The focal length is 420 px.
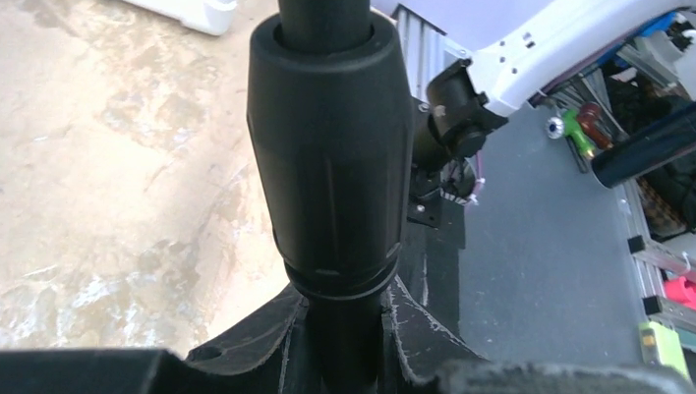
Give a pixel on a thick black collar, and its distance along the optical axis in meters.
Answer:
(330, 149), 0.054 meters

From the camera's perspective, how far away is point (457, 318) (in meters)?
0.476

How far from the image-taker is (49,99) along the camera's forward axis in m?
0.384

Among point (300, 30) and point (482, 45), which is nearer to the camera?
point (300, 30)

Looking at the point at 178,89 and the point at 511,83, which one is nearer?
the point at 511,83

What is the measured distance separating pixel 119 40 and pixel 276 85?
47.2cm

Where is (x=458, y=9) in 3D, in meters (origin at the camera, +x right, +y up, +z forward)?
(0.185, 0.313, 0.694)

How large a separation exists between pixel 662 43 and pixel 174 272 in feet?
4.614

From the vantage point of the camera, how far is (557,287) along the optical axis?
0.587 meters

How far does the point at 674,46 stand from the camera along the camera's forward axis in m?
1.153

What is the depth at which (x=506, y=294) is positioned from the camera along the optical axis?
532mm

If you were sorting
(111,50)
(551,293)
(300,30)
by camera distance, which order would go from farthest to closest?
1. (551,293)
2. (111,50)
3. (300,30)

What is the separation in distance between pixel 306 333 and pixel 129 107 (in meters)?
0.397

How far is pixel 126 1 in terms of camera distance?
45.4 cm

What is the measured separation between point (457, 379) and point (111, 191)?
40.2 cm

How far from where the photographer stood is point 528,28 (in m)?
0.400

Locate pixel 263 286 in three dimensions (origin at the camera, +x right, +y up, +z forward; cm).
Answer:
(-7.8, -8.4, 40.0)

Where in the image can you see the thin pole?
(345,356)

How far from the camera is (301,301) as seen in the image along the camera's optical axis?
0.336ft
